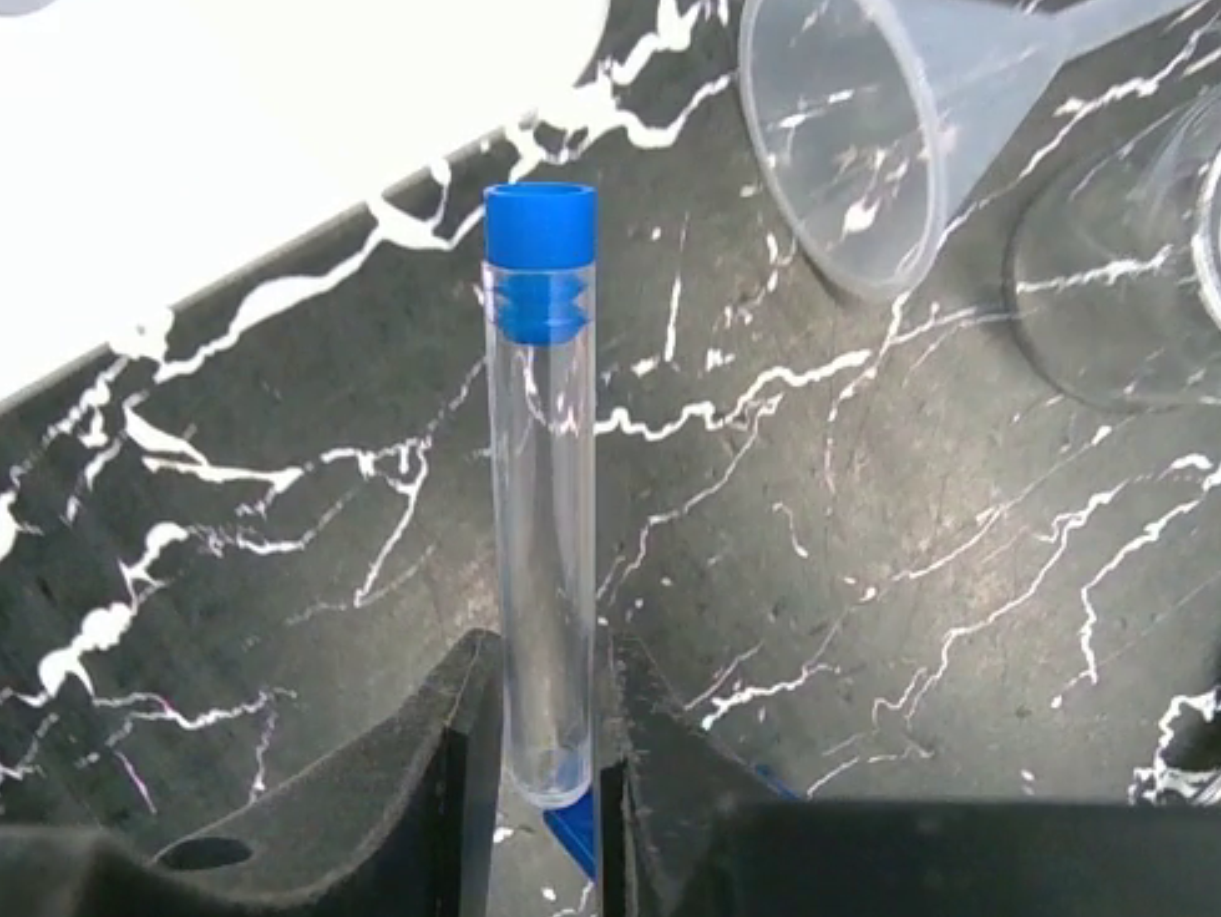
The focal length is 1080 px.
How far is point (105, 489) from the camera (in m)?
0.25
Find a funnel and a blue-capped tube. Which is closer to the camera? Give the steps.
Funnel: at (828, 48), depth ≈ 22.4 cm
Blue-capped tube: at (541, 215), depth ≈ 11.9 cm
Comparison: 11.9 < 22.4
Closer to the camera: blue-capped tube
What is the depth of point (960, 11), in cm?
22.1
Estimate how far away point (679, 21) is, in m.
0.23
